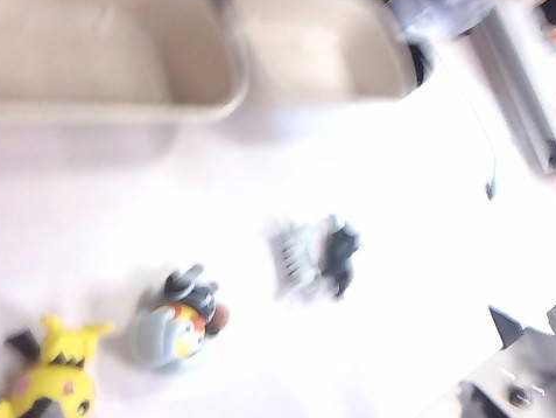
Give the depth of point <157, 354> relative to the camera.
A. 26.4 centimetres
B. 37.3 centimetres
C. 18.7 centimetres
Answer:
A
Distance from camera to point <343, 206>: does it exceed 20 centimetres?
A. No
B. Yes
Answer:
B
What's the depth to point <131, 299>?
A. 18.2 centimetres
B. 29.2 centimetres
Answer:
B
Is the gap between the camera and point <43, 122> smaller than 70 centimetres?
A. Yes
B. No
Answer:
A
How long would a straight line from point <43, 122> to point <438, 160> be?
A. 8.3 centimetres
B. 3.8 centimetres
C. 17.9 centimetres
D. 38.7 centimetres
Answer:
D
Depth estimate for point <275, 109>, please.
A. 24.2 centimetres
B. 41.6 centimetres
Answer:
B
